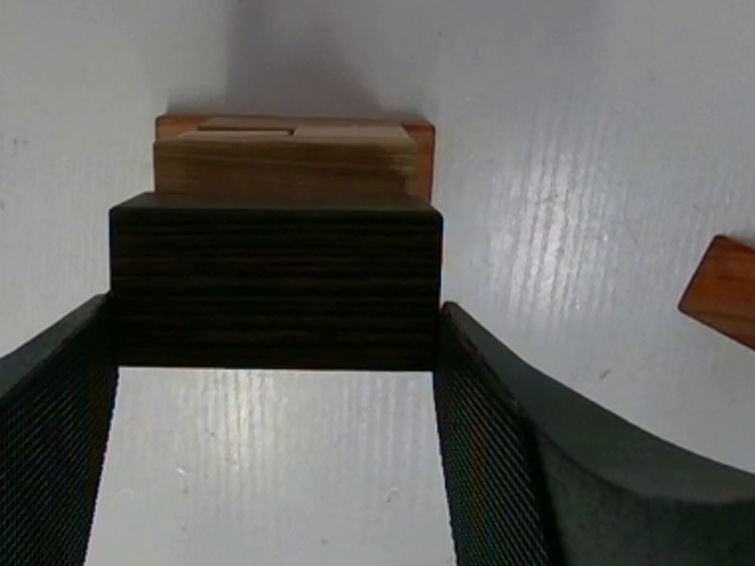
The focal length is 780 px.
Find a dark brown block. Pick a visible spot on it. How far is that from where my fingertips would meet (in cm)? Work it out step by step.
Where the fingertips would meet: pixel (276, 316), depth ≈ 14.9 cm
Dark brown block: pixel (219, 283), depth ≈ 13.7 cm
Ahead = object depth − fingertip depth = 13.7 − 14.9 = -1.2 cm
Right of the fingertips ≈ -0.9 cm
Down from the fingertips ≈ -0.7 cm
Distance = √(ahead² + right² + down²) = √((-1.2)² + (-0.9)² + (-0.7)²) = 1.7 cm
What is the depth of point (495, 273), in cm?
26.9
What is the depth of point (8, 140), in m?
0.266
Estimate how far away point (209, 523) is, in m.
0.295
